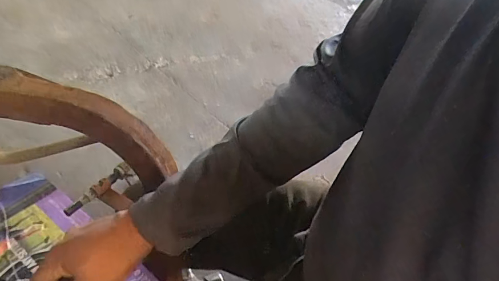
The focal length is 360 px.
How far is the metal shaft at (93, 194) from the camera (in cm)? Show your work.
Opposite edges: (69, 216), (129, 166)
Physical size ≈ 9.5 cm
Apparent size = √((129 − 69)² + (216 − 166)²) = 78 px
Distance = focal length × physical size / apparent size = 360 × 9.5 / 78 = 43.8 cm
